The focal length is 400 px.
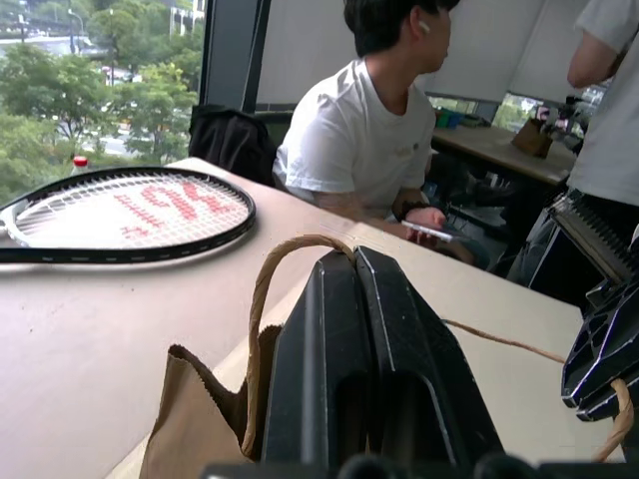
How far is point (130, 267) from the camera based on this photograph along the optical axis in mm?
443

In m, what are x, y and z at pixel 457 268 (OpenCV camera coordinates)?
(0.223, 0.042, 0.636)

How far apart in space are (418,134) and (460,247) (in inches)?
12.44

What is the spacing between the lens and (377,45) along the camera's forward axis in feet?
2.799

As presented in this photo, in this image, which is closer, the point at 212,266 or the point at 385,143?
the point at 212,266

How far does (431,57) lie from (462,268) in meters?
0.501

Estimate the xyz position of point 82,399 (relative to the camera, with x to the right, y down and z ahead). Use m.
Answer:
(-0.180, 0.120, 0.298)

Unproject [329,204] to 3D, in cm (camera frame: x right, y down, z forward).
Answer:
(2.4, -8.5, 87.3)

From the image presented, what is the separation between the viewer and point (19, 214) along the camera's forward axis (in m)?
0.444

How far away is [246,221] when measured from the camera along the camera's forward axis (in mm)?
571

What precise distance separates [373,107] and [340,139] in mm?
115

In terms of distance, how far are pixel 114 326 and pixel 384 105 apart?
77.0 cm

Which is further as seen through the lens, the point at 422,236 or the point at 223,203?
the point at 422,236

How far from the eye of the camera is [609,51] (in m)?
0.874

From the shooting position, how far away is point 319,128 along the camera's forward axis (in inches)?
33.26

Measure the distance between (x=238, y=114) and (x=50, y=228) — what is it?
1.913ft

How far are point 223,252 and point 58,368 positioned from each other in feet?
0.774

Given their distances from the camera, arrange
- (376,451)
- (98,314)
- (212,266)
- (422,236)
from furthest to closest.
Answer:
(422,236) > (212,266) > (98,314) > (376,451)

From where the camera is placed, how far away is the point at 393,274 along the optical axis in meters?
0.081

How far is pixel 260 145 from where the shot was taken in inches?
37.80

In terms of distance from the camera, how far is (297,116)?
2.922ft

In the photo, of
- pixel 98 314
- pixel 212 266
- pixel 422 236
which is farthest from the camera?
pixel 422 236

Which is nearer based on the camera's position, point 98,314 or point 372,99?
point 98,314
